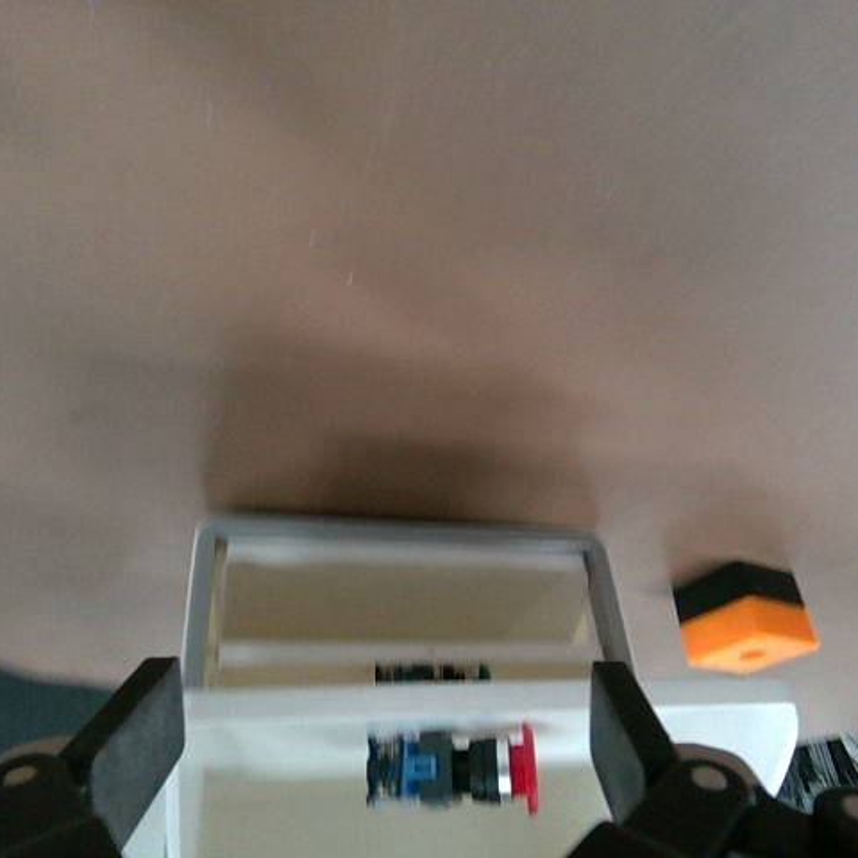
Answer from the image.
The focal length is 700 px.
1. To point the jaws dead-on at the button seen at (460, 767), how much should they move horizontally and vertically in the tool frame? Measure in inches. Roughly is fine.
1in right / 4in down
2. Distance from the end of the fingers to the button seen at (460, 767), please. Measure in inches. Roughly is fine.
8in
